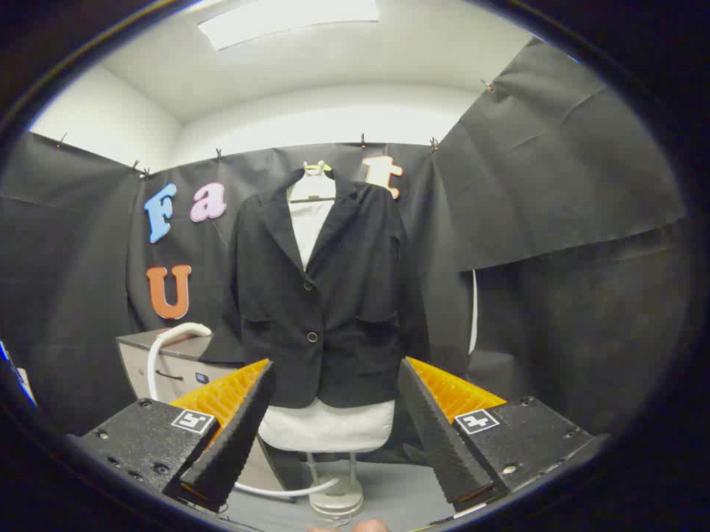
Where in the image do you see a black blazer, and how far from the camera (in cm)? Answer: 323,295, 49 cm
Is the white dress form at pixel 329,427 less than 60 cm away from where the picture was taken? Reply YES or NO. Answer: YES
